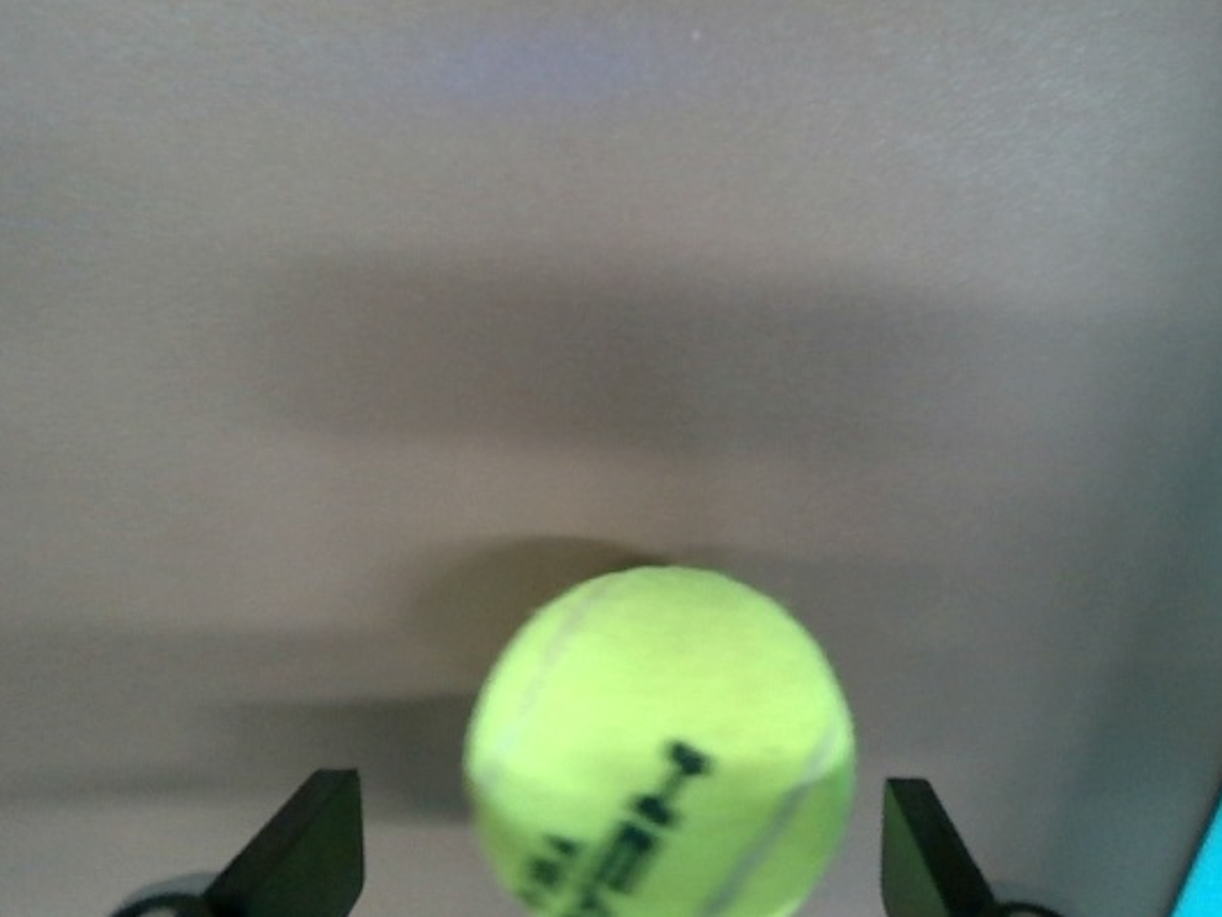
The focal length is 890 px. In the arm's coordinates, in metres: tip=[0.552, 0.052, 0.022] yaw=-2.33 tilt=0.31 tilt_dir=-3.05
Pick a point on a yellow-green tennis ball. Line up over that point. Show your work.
Yellow-green tennis ball: pixel (660, 761)
Going straight down, the gripper lands at: (629, 796)
Error right in the image ≈ 0.002 m
Error up in the image ≈ 0.023 m
Image right, in the arm's axes = (cos(yaw), sin(yaw)) = (cos(-2.33), sin(-2.33)) = (-0.688, -0.725)
Image up, in the arm's axes = (-sin(yaw), cos(yaw)) = (0.725, -0.688)
Move = error right × image right + error up × image up = 0.002 × (-0.688, -0.725) + 0.023 × (0.725, -0.688) = (0.015, -0.017) m
Goal = tip + move = (0.552, 0.052) + (0.015, -0.017) = (0.567, 0.035) m
Distance to move = √(0.015² + (-0.017)²) = 0.023 m
Already lined up (within 0.02 m)? 0.023 ≥ 0.02, so no
